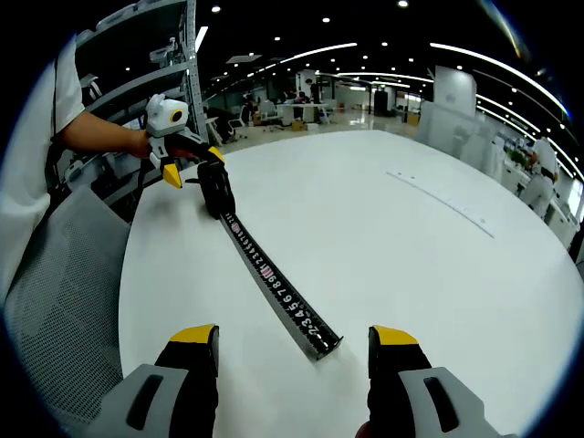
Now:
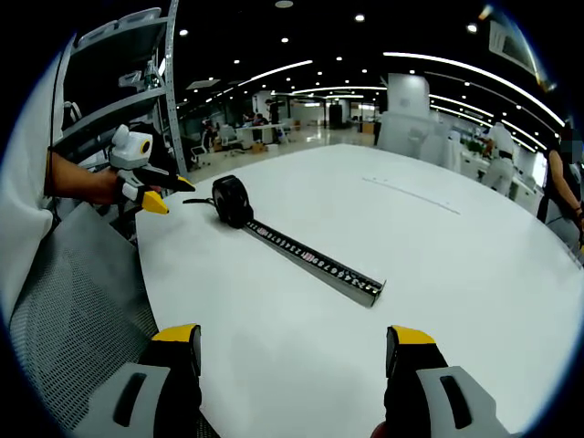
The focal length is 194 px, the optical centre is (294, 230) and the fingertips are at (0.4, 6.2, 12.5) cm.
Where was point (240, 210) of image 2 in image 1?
[220, 199]
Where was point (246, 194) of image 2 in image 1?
[228, 183]
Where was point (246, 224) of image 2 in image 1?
[224, 216]
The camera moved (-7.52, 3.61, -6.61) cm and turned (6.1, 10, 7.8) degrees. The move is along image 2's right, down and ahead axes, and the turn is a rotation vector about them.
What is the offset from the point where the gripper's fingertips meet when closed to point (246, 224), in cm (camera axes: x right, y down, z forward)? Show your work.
Same point in image 1: (224, 216)
Lens distortion: small
With the camera's turn undone = (224, 216) rotated by (-6.1, -10, -7.8) degrees = (183, 249)
Shift in x = 183 - 246 = -63 px
Pixels from centre = 183 - 294 = -111 px
Depth = (focal length * move right - pixels from centre * move ahead) / shift = (194 * (-7.52) - (-111) * (-6.61)) / (-63) = (-1458.88 - 733.71) / (-63) = -2192.59 / (-63) = 34.8 cm
Right of the camera: about -8.8 cm
Down from the camera: about -1.1 cm
From the fingertips = (right, down, depth) - fingertips = (-8.8, -1.1, 34.8) - (0.4, 6.2, 12.5) = (-9.2, -7.3, 22.3) cm
Would closing now pinch that exact spot? no
